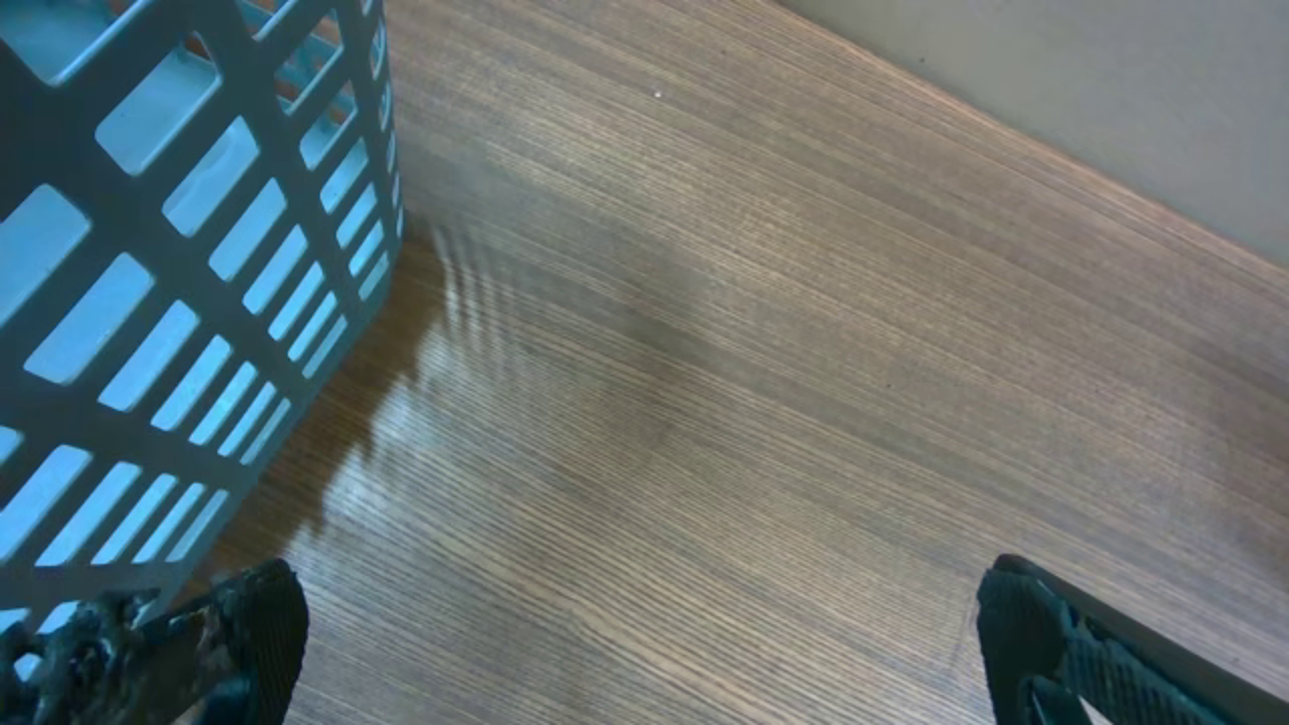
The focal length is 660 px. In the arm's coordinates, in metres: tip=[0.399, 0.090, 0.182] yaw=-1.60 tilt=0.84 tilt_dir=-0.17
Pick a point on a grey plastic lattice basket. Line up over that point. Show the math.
Grey plastic lattice basket: at (204, 212)
Spot straight below the gripper: (573, 608)
Offset right in the picture ≈ -0.093 m
Offset up in the picture ≈ 0.079 m
Picture right, in the arm's axes = (cos(yaw), sin(yaw)) = (cos(-1.60), sin(-1.60)) = (-0.029, -1.000)
Picture up, in the arm's axes = (-sin(yaw), cos(yaw)) = (1.000, -0.029)
Move = offset right * picture right + offset up * picture up = -0.093 * (-0.029, -1.000) + 0.079 * (1.000, -0.029) = (0.082, 0.091) m
Target = tip + move = (0.399, 0.090) + (0.082, 0.091) = (0.481, 0.181) m
Distance to move = sqrt(0.082^2 + 0.091^2) = 0.122 m
Lined up to begin with (within 0.02 m)? 0.122 >= 0.02, so no
